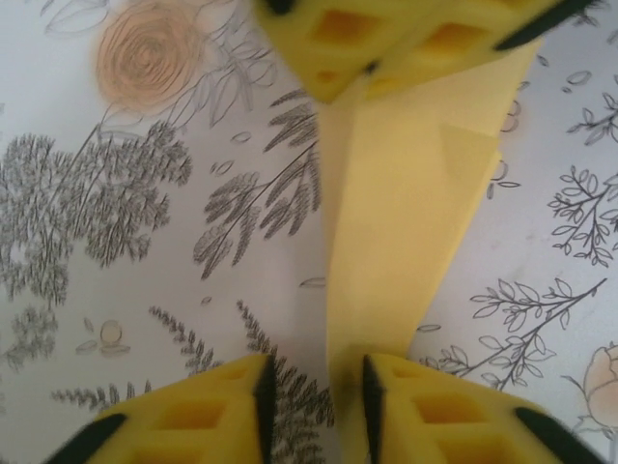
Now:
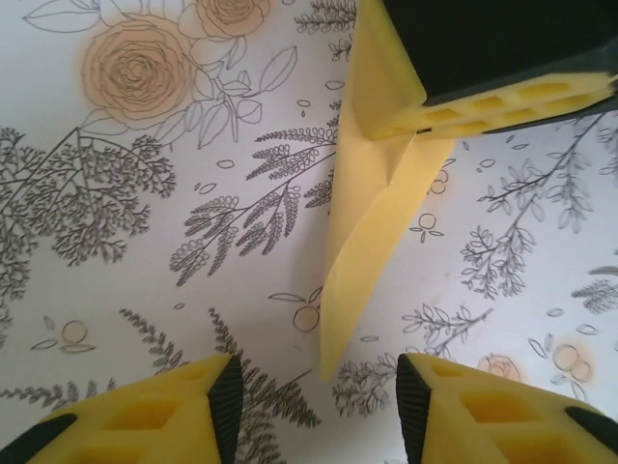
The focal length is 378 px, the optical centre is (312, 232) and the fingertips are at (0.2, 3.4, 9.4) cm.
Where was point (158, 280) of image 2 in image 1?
[183, 274]
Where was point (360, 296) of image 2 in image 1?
[410, 277]
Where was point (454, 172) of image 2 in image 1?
[529, 99]
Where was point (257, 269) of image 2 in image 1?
[284, 252]
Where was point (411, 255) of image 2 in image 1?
[477, 217]
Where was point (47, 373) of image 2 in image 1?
[91, 375]
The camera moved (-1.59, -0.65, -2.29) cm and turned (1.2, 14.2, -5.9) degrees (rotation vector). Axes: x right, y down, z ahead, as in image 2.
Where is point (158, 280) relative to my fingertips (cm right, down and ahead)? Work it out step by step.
Same point in image 1: (183, 274)
Lens distortion: small
With the camera's turn undone = (183, 274) rotated by (-1.2, -14.2, 5.9) degrees = (61, 268)
Disparity in x = 61 - 158 = -97 px
Pixels from centre = 61 - 312 = -251 px
Depth = (focal length × move right - pixels from centre × move ahead) / disparity = (378 × (-1.59) - (-251) × (-2.29)) / (-97) = (-601.02 - 574.79) / (-97) = -1175.81 / (-97) = 12.1 cm
Right of the camera = (x - centre x) × depth / focal length = (158 - 312) × 12.1 / 378 = -4.9 cm
Down from the camera = (y - centre y) × depth / focal length = (280 - 232) × 12.1 / 378 = 1.5 cm
From the fingertips = (right, down, depth) - fingertips = (-4.9, 1.5, 12.1) - (0.2, 3.4, 9.4) = (-5.1, -1.9, 2.7) cm
If I closed now, would that point be between the fingertips? no
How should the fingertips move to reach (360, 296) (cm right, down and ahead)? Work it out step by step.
Same point in image 1: (410, 277)
Lens distortion: small
With the camera's turn undone = (410, 277) rotated by (-1.2, -14.2, 5.9) degrees = (309, 288)
Disparity in x = 309 - 360 = -51 px
Pixels from centre = 309 - 312 = -3 px
Depth = (focal length × move right - pixels from centre × move ahead) / disparity = (378 × (-1.59) - (-3) × (-2.29)) / (-51) = (-601.02 - 6.87) / (-51) = -607.89 / (-51) = 11.9 cm
Right of the camera = (x - centre x) × depth / focal length = (360 - 312) × 11.9 / 378 = 1.5 cm
Down from the camera = (y - centre y) × depth / focal length = (296 - 232) × 11.9 / 378 = 2.0 cm
From the fingertips = (right, down, depth) - fingertips = (1.5, 2.0, 11.9) - (0.2, 3.4, 9.4) = (1.3, -1.4, 2.5) cm
If I closed now, would that point be between the fingertips? no
